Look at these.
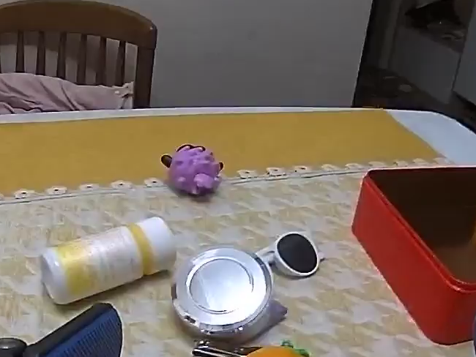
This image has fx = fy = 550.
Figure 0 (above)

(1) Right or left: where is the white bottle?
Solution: left
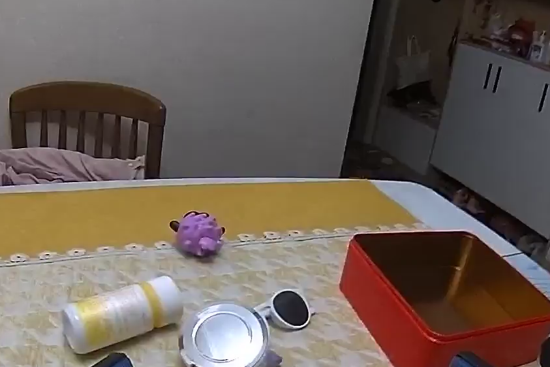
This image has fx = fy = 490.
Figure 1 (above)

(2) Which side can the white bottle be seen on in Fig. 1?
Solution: left
